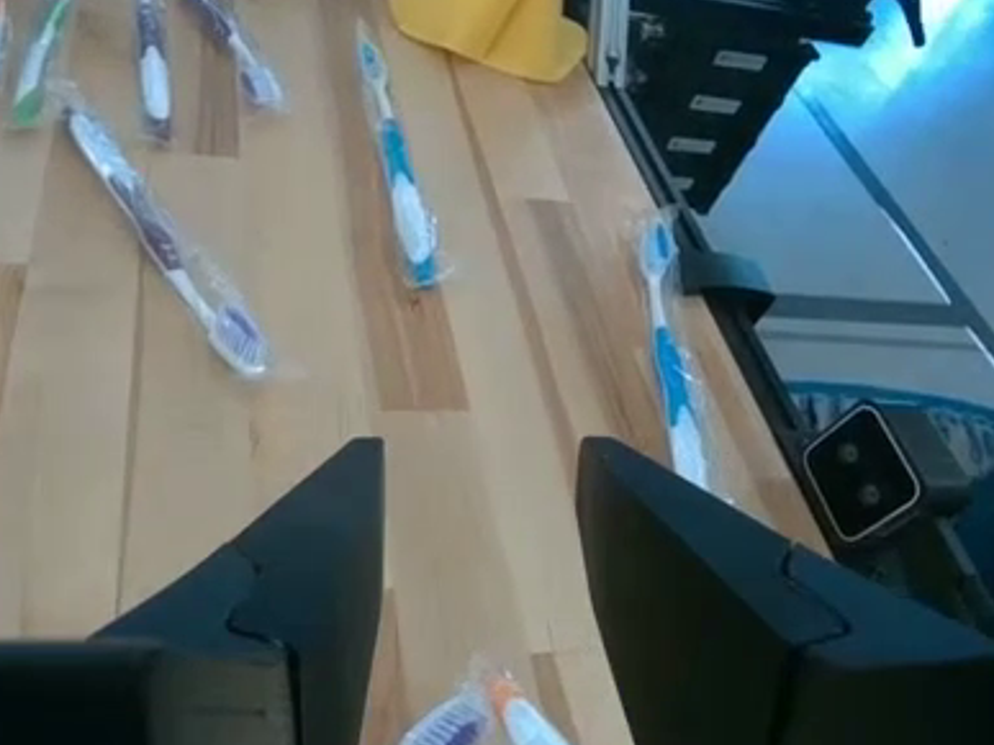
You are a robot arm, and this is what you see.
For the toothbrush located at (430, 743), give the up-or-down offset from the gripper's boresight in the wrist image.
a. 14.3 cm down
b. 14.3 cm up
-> a
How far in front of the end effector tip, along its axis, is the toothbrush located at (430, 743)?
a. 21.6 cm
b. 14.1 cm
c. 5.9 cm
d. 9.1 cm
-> d
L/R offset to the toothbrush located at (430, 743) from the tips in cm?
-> 0.7 cm left
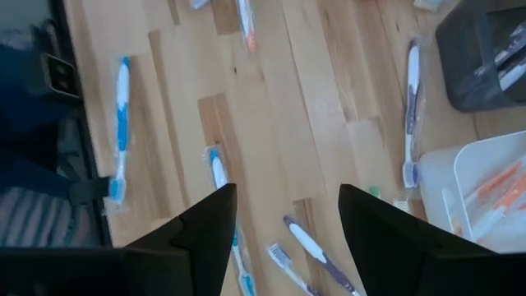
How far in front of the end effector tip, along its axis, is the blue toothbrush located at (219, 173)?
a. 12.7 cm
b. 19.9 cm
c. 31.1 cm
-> b
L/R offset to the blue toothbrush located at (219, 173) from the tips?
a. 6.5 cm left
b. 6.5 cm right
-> a
